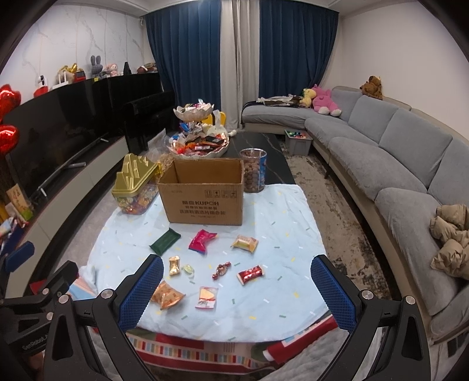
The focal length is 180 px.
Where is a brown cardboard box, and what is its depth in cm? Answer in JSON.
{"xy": [202, 191], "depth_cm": 45.8}
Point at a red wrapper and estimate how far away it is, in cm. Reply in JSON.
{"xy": [249, 274], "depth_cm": 39.0}
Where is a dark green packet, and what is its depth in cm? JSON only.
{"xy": [170, 237], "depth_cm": 48.7}
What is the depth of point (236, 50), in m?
1.96
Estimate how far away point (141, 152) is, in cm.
211.4
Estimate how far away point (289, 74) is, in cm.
218.8
